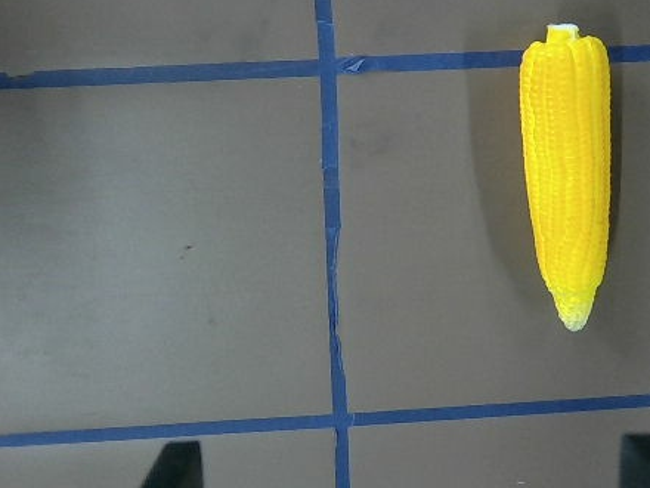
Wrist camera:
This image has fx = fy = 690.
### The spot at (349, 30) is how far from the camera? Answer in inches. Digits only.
15.9

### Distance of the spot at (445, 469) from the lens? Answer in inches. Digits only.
19.4

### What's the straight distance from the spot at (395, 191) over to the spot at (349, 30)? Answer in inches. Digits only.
4.1

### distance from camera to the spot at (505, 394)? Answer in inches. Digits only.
18.7

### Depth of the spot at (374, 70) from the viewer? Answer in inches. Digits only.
16.2

